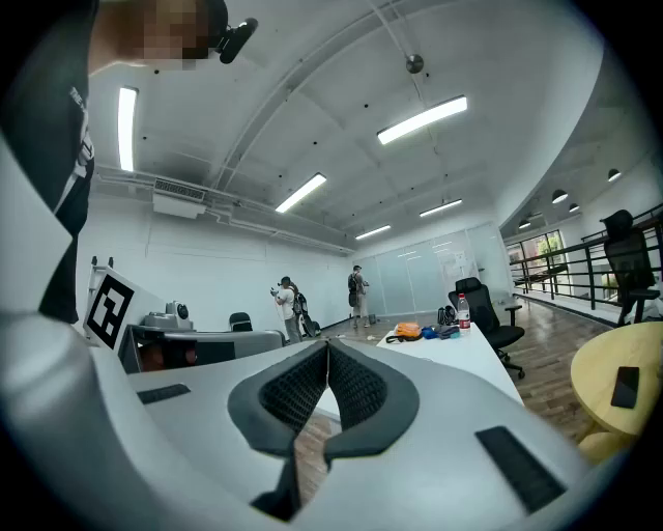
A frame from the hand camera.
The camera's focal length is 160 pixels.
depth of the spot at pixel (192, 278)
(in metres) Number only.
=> 2.63
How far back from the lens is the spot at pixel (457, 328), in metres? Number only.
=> 0.70
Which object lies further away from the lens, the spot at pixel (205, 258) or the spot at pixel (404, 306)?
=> spot at pixel (404, 306)
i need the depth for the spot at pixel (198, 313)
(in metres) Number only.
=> 2.58
